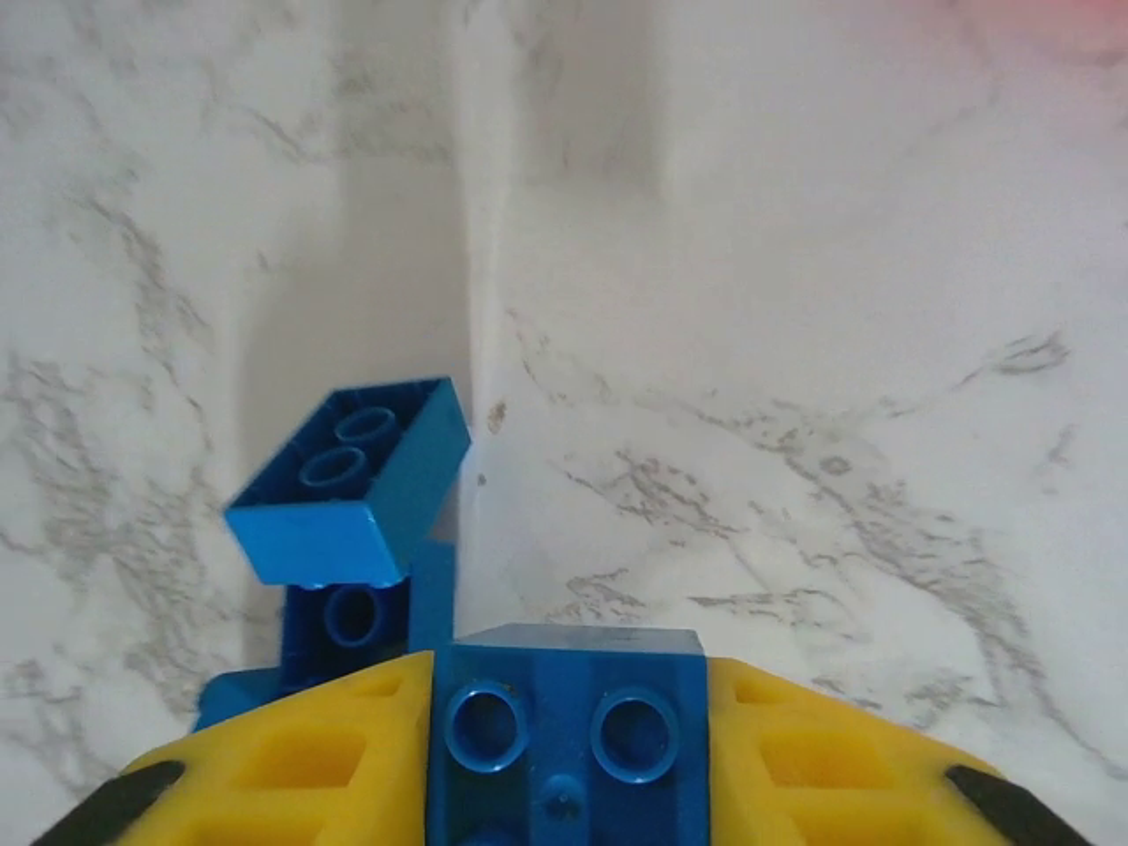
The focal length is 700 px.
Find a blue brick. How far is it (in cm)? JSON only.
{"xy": [240, 691], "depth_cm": 13.7}
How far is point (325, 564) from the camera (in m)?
0.129
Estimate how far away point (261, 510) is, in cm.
12.8
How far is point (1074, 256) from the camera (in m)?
0.143
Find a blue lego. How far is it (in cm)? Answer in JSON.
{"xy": [342, 506], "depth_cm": 12.3}
